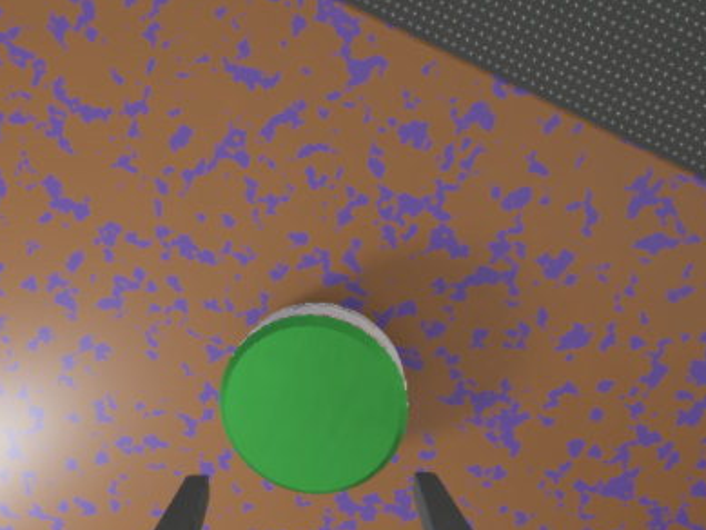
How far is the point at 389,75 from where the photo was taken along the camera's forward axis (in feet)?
0.797

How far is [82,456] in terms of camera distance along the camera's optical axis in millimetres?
273

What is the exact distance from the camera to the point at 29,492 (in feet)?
0.908

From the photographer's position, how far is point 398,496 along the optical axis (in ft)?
0.879

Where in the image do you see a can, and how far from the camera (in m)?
[314, 400], 0.227 m

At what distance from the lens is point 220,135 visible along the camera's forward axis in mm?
249

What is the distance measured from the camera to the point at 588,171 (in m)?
0.245

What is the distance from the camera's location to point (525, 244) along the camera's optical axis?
250mm

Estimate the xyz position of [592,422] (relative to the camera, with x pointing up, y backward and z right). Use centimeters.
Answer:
(-7.6, -25.9, 11.2)

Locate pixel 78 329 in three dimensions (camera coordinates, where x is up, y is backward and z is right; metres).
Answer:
(-0.034, -0.263, -0.145)

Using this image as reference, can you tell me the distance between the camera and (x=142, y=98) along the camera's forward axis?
0.813 ft
